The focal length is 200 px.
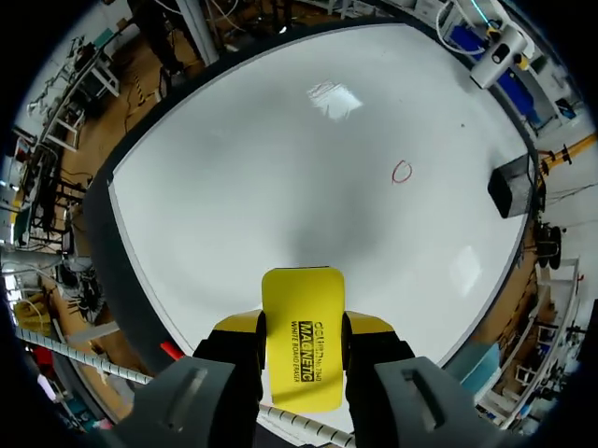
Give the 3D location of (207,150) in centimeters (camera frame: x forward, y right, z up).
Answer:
(22.0, -12.4, 10.1)

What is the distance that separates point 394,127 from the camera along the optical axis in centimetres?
22.6

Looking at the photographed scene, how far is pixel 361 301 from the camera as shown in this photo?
7.85 inches

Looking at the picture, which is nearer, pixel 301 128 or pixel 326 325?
pixel 326 325

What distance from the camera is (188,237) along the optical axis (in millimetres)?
206

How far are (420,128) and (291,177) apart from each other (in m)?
0.208

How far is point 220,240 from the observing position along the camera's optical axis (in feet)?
0.675

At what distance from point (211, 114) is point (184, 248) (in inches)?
7.52

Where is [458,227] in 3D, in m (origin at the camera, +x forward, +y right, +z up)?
(0.210, 0.213, 0.002)

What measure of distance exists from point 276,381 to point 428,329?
0.212m

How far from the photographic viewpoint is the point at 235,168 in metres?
0.216

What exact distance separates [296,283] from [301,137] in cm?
18.3

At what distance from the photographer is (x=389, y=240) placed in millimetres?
208

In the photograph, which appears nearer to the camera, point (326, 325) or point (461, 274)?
point (326, 325)

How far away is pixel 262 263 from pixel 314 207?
0.269 feet

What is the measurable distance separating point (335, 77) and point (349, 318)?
315 mm

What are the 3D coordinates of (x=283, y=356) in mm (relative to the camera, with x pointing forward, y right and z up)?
(92, -11, -70)

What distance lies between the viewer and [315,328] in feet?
0.311

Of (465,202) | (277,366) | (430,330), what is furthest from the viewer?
(465,202)

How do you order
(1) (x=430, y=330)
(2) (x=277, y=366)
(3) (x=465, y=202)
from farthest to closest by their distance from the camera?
1. (3) (x=465, y=202)
2. (1) (x=430, y=330)
3. (2) (x=277, y=366)

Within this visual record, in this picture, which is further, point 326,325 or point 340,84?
point 340,84

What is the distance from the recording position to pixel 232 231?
20.7 centimetres

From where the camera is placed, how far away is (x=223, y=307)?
0.196m
